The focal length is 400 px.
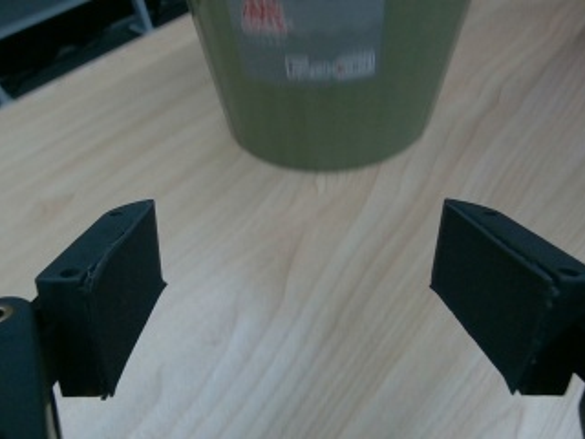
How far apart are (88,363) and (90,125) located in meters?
0.326

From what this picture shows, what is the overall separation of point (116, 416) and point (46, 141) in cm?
25.5

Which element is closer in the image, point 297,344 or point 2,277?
point 297,344

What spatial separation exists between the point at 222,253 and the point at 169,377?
3.03 inches

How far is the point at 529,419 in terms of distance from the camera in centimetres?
17.3

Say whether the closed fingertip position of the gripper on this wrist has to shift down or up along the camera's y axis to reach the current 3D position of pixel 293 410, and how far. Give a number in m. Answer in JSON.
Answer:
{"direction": "down", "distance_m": 0.079}

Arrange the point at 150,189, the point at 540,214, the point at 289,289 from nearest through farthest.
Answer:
the point at 289,289, the point at 540,214, the point at 150,189

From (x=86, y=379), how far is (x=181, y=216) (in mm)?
197

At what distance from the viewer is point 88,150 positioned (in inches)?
12.45

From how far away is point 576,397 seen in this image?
0.178 m

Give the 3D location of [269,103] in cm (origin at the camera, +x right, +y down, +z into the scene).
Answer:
(-1.4, -7.1, 24.4)

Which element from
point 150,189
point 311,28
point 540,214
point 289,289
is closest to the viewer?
point 311,28

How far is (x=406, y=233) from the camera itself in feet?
0.792

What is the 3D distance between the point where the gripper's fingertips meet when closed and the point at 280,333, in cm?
10.4

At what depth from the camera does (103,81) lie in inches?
15.34

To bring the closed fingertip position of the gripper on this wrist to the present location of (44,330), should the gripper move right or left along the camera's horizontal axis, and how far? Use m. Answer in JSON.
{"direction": "left", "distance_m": 0.045}

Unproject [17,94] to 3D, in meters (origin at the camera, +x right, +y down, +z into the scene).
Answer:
(-1.224, -0.558, 1.675)

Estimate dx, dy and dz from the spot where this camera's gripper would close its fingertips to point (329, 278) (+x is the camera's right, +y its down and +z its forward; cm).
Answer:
(1.8, 2.6, 11.0)

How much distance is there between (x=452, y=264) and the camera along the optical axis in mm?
99

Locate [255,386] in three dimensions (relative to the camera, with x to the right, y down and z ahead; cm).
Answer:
(-1.8, 8.0, 18.8)

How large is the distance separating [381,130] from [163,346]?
184 millimetres

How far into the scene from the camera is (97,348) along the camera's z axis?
2.73 inches

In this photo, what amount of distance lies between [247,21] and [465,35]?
27.4cm

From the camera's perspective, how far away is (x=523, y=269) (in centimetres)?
7.5

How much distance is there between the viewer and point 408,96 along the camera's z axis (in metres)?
0.246

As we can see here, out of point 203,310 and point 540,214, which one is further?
point 540,214
